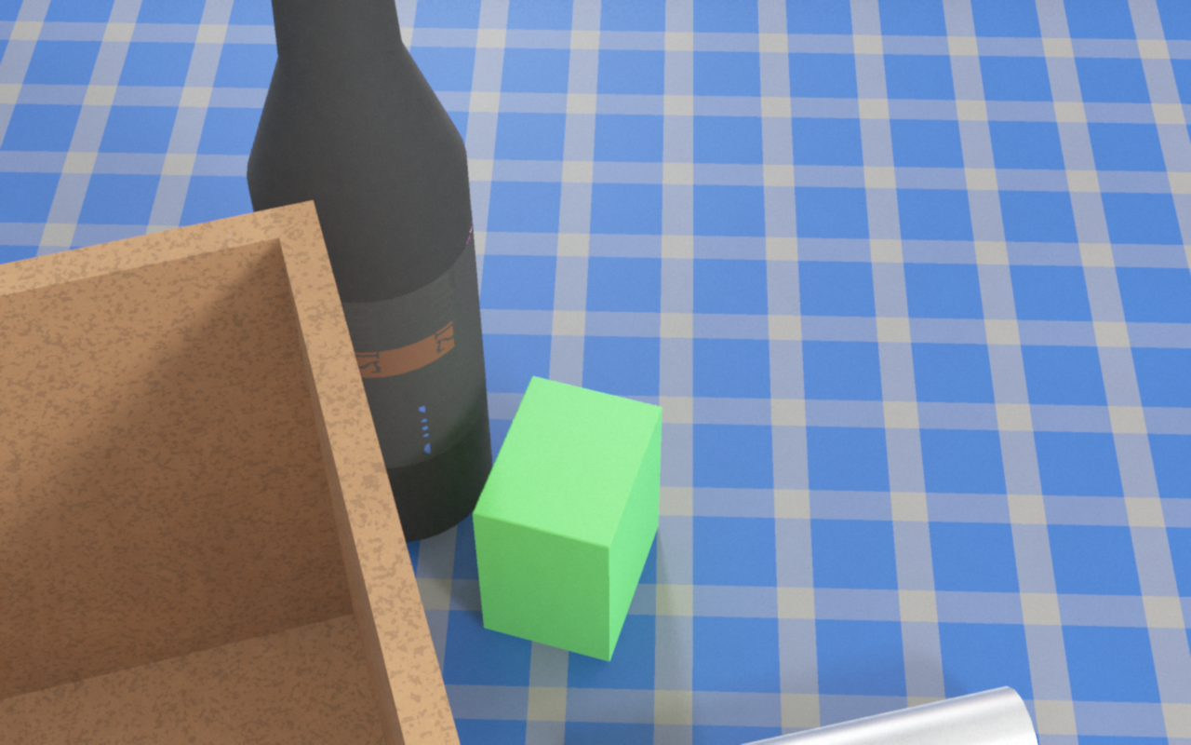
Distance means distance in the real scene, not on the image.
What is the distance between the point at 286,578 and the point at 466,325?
9.3cm

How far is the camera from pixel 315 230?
0.449 m

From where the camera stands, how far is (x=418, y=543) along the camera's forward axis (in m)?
0.596

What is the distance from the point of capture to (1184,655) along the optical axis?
0.568 meters

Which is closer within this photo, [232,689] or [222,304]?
[222,304]

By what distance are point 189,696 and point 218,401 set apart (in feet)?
0.385

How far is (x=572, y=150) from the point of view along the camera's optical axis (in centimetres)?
71.1

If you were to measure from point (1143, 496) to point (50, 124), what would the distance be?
0.427 m

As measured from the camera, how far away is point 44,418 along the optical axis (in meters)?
0.472

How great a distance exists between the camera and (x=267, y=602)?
22.02 inches

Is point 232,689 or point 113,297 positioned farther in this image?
point 232,689

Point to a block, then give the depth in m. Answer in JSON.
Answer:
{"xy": [568, 517], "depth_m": 0.527}

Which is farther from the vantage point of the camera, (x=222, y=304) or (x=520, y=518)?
(x=520, y=518)

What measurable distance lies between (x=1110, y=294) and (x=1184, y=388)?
4.6 cm

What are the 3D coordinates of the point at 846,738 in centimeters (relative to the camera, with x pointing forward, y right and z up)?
(52.2, 7.0, -10.2)

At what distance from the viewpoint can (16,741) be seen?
1.802 feet

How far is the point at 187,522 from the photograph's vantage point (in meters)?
0.520

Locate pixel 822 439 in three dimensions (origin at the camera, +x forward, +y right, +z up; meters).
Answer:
(0.622, 0.076, -0.022)
